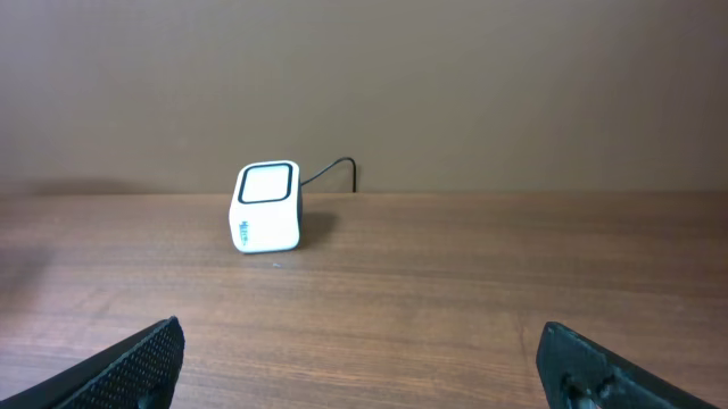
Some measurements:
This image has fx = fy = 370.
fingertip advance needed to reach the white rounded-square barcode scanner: 36.5 centimetres.
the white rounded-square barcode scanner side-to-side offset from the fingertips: Left by 12.5 centimetres.
